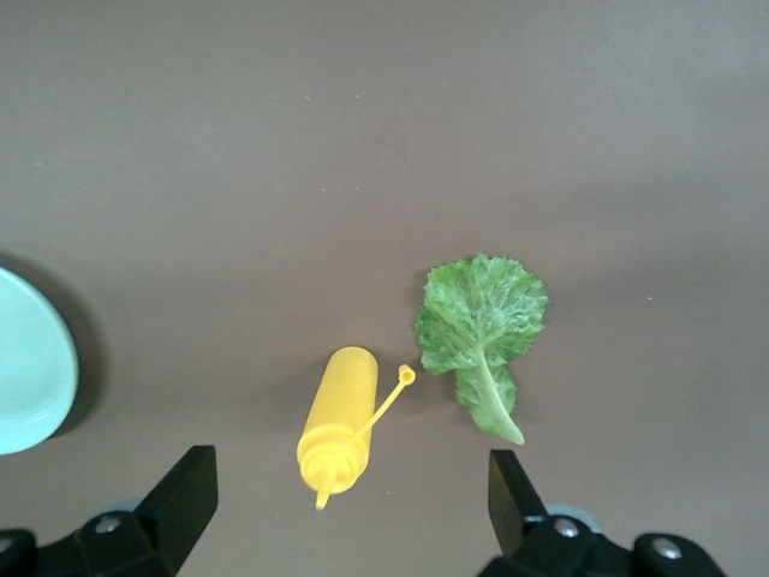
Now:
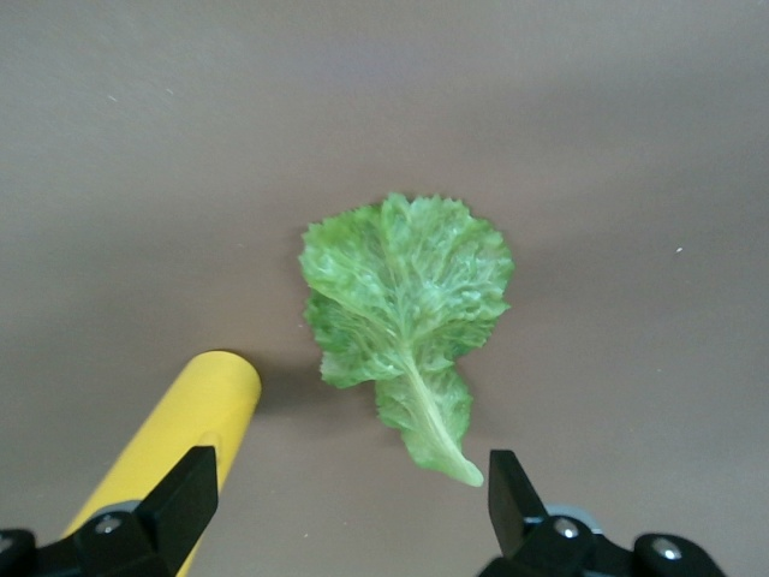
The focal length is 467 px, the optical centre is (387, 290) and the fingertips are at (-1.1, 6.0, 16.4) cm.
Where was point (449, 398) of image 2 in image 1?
[503, 385]
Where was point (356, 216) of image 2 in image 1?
[455, 266]
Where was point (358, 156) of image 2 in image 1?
[459, 231]
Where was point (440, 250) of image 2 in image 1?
[504, 289]
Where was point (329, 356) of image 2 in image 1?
[427, 354]
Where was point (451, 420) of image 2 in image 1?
[504, 400]
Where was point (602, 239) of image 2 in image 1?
[602, 288]
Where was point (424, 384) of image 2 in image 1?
[490, 373]
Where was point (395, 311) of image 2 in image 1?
[476, 325]
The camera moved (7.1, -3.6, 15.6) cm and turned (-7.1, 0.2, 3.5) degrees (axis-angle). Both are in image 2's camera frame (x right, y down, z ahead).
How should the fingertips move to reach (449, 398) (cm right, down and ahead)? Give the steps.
Match in image 1: (503, 385)
Lens distortion: small
Corrected for the turn = (503, 385) rotated by (7.1, -0.2, -3.5) degrees = (503, 319)
Parallax in y = 319 - 398 = -79 px
Pixels from centre = 319 - 290 = 29 px
Depth = (focal length * move down - pixels from centre * move ahead) / parallax = (467 * (-3.6) - 29 * 15.6) / (-79) = (-1681.2 - 452.4) / (-79) = -2133.6 / (-79) = 27.0 cm
Right of the camera = (x - centre x) * depth / focal length = (449 - 387) * 27.0 / 467 = 3.6 cm
Down from the camera = (y - centre y) * depth / focal length = (398 - 290) * 27.0 / 467 = 6.2 cm
From the fingertips = (right, down, depth) - fingertips = (3.6, 6.2, 27.0) - (-1.1, 6.0, 16.4) = (4.7, 0.2, 10.6) cm
If I closed now, would that point be between the fingertips? no
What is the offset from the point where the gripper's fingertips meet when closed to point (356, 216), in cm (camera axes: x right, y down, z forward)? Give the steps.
Match in image 1: (455, 266)
Lens distortion: small
Corrected for the turn = (455, 266) rotated by (7.1, -0.2, -3.5) degrees = (451, 203)
Parallax in x = 451 - 356 = 95 px
Pixels from centre = 451 - 387 = 64 px
Depth = (focal length * move right - pixels from centre * move ahead) / parallax = (467 * 7.1 - 64 * 15.6) / 95 = (3315.7 - 998.4) / 95 = 2317.3 / 95 = 24.4 cm
Right of the camera = (x - centre x) * depth / focal length = (356 - 387) * 24.4 / 467 = -1.6 cm
Down from the camera = (y - centre y) * depth / focal length = (216 - 290) * 24.4 / 467 = -3.9 cm
From the fingertips = (right, down, depth) - fingertips = (-1.6, -3.9, 24.4) - (-1.1, 6.0, 16.4) = (-0.5, -9.9, 8.0) cm
If I closed now, would that point be between the fingertips? no
